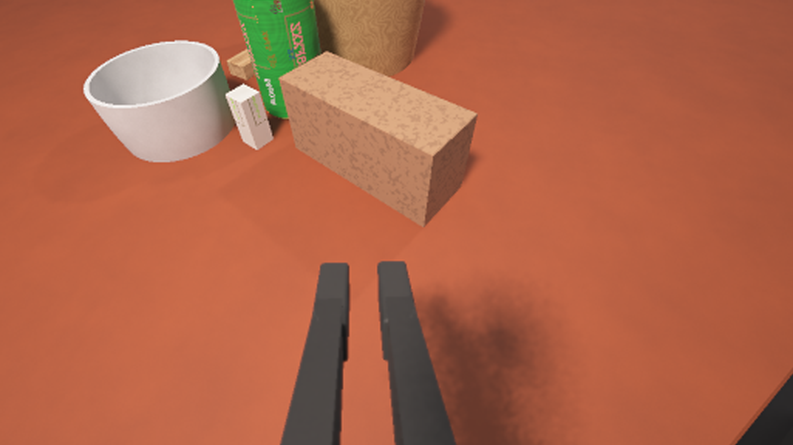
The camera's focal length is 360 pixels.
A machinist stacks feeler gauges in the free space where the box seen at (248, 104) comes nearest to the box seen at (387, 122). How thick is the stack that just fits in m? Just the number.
0.027
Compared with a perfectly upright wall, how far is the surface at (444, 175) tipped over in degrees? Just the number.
0
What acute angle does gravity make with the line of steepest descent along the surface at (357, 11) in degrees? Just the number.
7
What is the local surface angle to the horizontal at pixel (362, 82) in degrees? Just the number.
0
